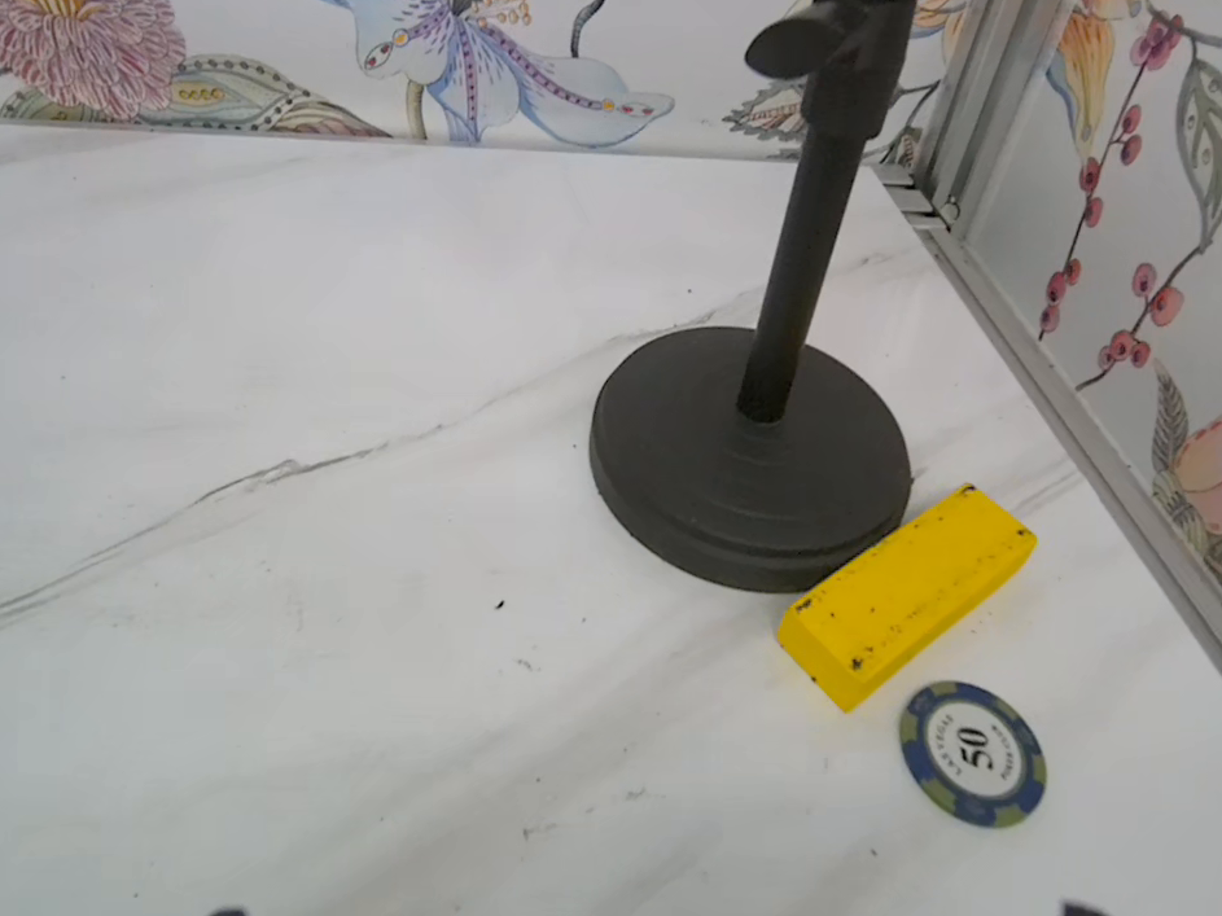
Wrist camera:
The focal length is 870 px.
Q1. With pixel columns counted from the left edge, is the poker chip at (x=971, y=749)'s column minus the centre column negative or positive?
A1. positive

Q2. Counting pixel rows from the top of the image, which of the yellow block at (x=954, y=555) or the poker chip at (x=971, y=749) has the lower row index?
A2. the yellow block

